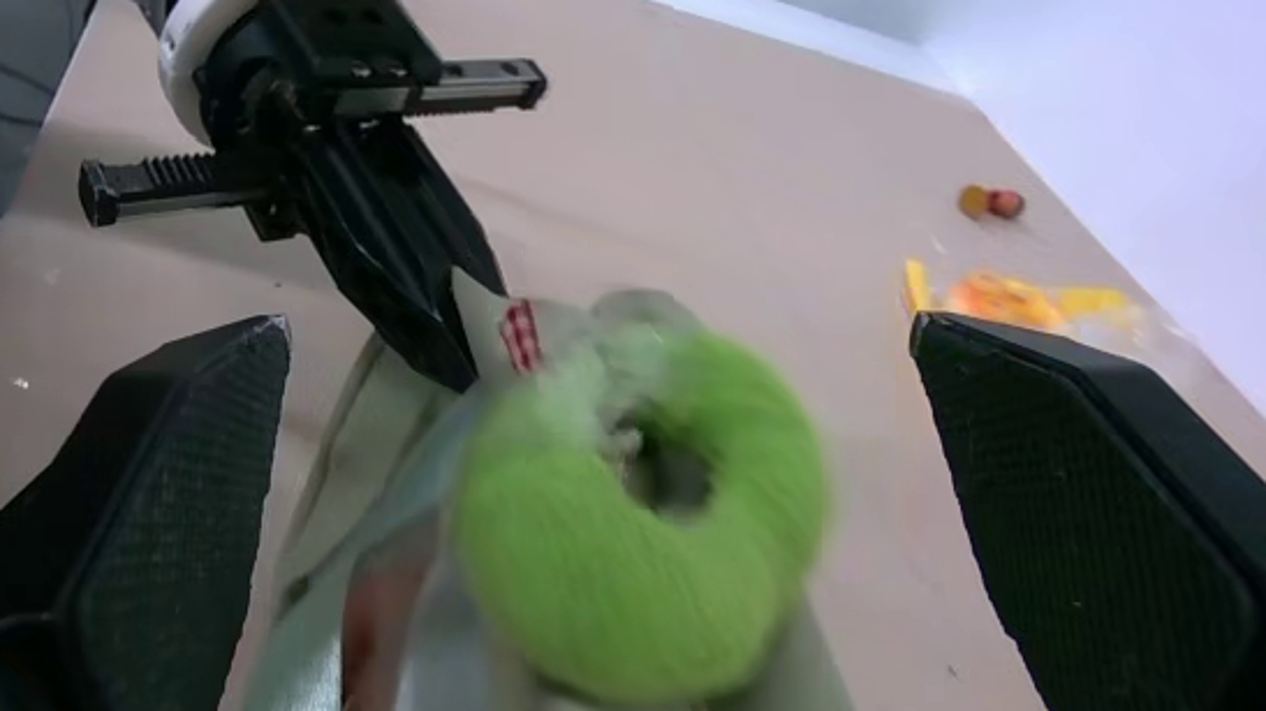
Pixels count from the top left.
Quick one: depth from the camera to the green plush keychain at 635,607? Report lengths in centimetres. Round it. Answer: 14 cm.
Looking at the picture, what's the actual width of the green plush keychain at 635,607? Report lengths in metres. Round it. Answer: 0.06 m.
